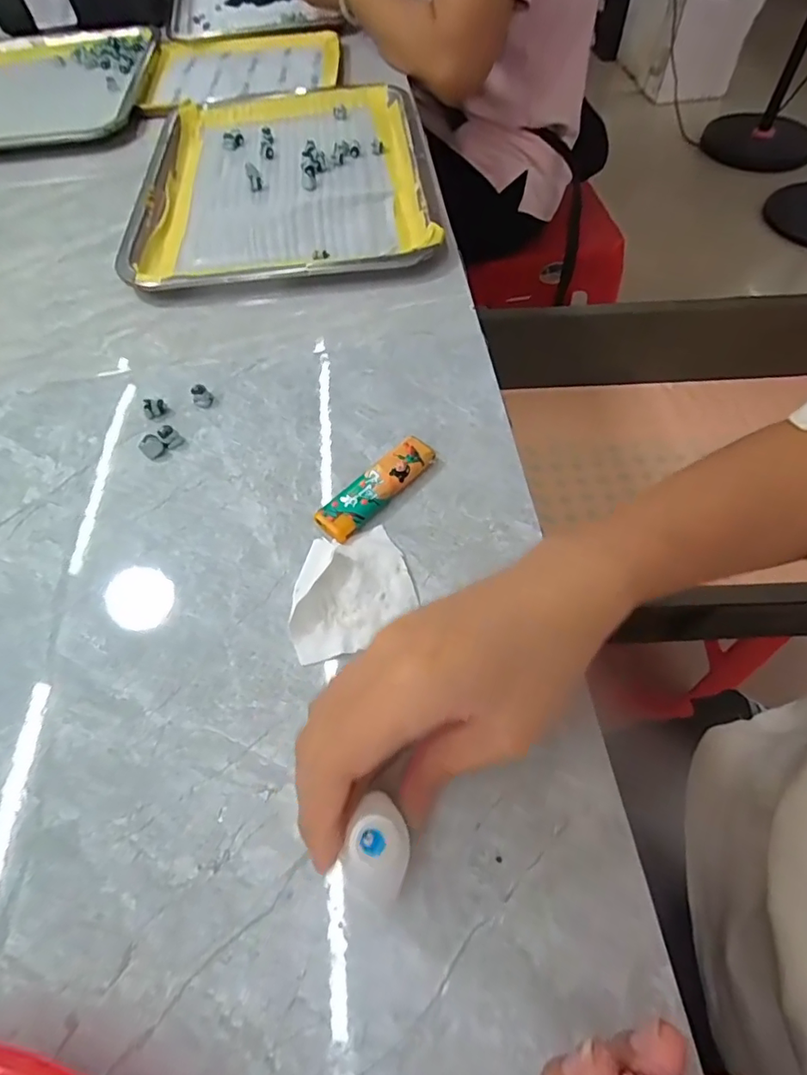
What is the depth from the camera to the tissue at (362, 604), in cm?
25.6
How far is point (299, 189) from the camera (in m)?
0.47
